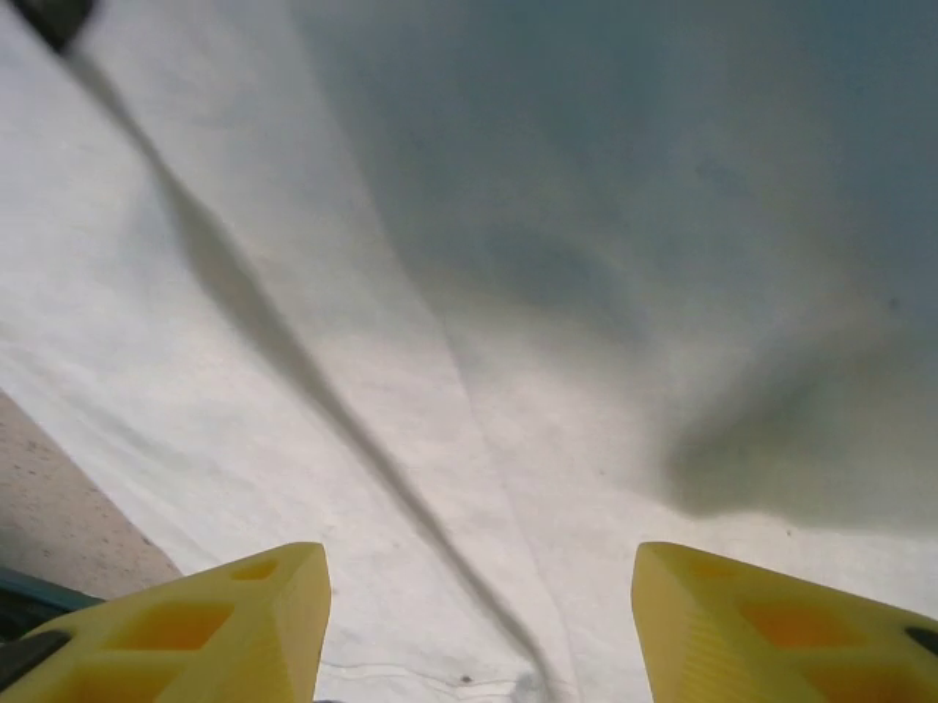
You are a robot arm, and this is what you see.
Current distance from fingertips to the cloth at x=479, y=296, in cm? 4.5 centimetres
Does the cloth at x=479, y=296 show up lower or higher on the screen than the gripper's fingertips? higher
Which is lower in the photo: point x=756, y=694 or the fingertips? point x=756, y=694
